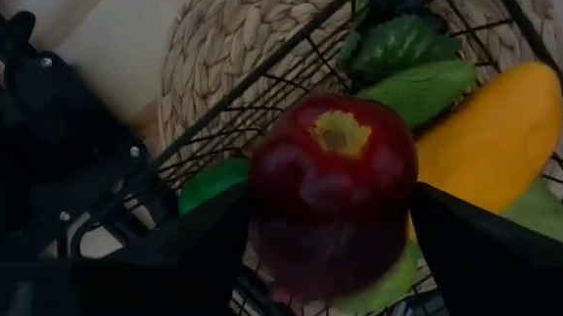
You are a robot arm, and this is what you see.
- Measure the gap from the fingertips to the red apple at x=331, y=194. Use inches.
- Approx. 0.7 inches.
